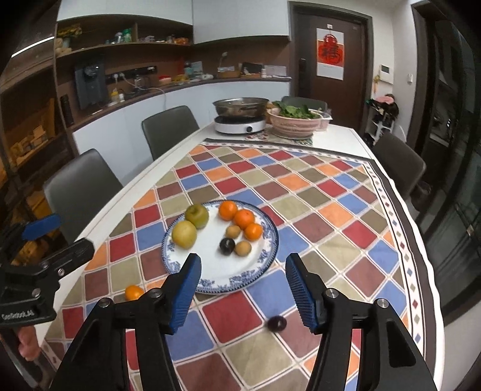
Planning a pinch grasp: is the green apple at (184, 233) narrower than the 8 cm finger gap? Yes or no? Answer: yes
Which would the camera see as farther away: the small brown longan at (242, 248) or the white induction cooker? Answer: the white induction cooker
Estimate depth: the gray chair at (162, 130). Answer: roughly 84.6 cm
